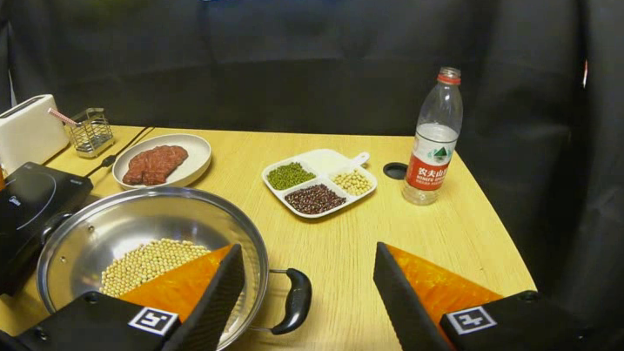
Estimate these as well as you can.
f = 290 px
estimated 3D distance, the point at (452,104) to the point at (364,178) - 20.5 centimeters
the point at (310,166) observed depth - 49.4 centimeters
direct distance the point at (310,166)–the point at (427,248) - 25.6 centimeters
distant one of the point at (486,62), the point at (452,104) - the point at (486,62)
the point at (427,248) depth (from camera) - 33.6 centimeters
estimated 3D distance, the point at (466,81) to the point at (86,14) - 107.0 centimeters
